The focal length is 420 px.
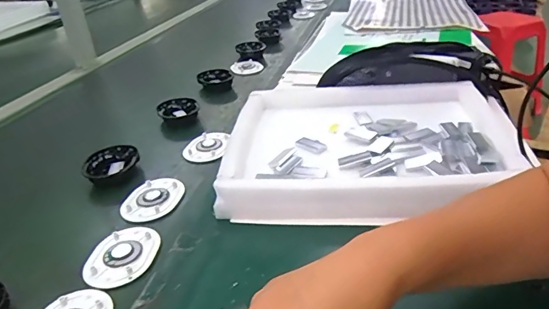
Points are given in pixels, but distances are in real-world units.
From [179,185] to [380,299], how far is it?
14.49 inches

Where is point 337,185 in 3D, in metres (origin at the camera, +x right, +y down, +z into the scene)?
(0.073, 0.035, 0.481)

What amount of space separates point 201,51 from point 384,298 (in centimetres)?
140.9

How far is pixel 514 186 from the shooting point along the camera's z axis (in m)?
0.323

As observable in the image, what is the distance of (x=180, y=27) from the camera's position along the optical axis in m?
1.458

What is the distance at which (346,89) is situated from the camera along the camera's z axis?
701mm

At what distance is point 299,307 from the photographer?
0.253 m

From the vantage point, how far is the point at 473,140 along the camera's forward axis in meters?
0.517

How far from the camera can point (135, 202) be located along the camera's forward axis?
0.546 m

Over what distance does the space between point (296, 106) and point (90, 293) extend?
0.413 meters

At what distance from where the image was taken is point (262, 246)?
1.488 feet

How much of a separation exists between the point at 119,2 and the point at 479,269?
1967mm

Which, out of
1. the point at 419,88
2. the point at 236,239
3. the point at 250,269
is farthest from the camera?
the point at 419,88

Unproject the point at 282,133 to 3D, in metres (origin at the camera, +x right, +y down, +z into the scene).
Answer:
(0.013, -0.031, 0.626)

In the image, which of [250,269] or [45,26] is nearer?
[250,269]

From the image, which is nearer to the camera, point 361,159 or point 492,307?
point 492,307

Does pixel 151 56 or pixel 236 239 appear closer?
pixel 236 239

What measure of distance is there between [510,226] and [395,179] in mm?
173

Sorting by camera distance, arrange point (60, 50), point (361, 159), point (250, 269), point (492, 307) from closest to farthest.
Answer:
point (492, 307) → point (250, 269) → point (361, 159) → point (60, 50)

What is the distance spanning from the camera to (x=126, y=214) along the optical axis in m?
0.530

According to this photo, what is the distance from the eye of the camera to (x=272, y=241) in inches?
18.09

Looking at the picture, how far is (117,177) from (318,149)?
0.275m

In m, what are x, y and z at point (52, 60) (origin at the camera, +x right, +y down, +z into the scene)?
(-0.615, -0.263, 1.221)
